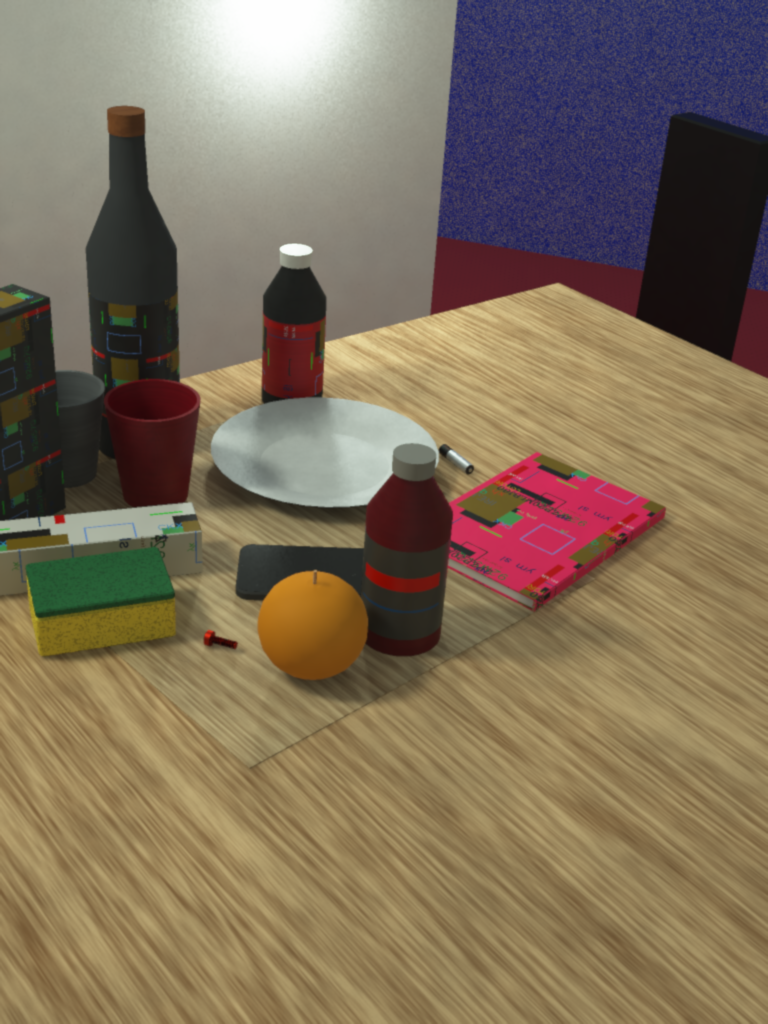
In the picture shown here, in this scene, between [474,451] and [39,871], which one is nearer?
[39,871]

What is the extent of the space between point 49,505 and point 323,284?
0.73 meters

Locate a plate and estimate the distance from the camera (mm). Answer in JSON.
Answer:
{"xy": [314, 449], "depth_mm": 1192}

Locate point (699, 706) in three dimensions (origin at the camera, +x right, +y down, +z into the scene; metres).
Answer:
(0.223, 0.137, 0.914)

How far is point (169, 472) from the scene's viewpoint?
3.508 ft

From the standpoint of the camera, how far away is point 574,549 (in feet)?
3.48

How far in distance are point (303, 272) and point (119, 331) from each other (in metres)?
0.20

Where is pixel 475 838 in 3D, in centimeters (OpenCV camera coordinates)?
(5.6, 19.9, 79.1)

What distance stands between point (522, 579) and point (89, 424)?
384mm

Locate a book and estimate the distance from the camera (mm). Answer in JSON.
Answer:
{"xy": [542, 528], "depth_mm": 1084}

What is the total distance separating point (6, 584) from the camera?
969mm

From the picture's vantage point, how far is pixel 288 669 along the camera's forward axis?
88.5 centimetres

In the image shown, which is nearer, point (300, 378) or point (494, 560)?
point (494, 560)

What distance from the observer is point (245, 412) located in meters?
1.21

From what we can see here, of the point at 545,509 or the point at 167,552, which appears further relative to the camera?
the point at 545,509

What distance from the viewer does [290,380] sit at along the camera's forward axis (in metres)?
1.24

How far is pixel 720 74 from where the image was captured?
384.0 centimetres

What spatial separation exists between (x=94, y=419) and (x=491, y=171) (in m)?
3.32

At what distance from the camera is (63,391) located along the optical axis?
3.694 feet
